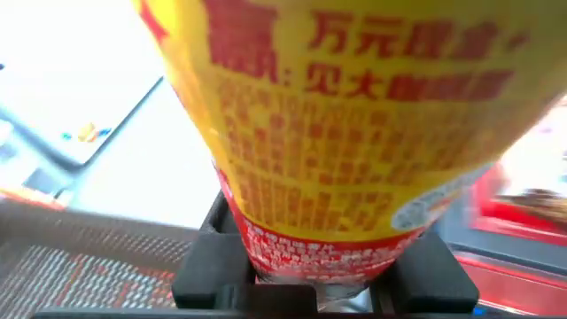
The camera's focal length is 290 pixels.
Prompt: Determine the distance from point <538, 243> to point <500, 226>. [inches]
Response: about 1.4 in

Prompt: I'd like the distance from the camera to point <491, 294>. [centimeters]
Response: about 24.2 cm

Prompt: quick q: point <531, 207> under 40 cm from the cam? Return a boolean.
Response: true

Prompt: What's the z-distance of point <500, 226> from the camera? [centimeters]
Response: about 23.4 cm

